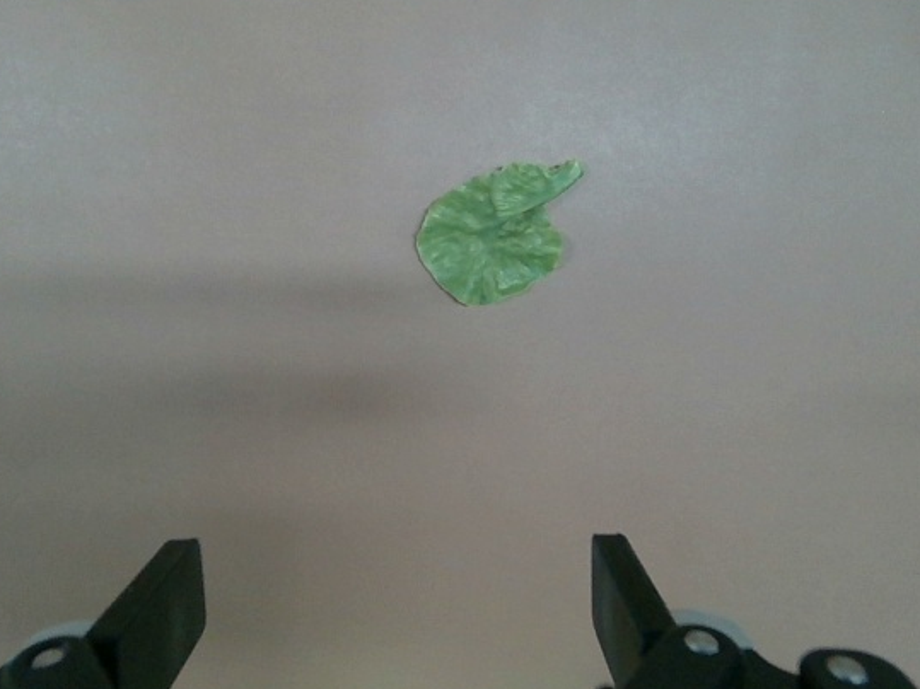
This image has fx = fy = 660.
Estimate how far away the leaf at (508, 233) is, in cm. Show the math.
Actual span: about 9.7 cm
Endpoints: (486, 175), (528, 285)
Apparent span = sqrt((528 - 486)^2 + (285 - 175)^2) = 118 px
Distance from the camera = focal length * actual span / apparent span = 660 * 9.7 / 118 = 54.3 cm
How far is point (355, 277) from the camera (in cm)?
55.6
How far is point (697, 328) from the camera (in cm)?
55.1
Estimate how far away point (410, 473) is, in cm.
58.6
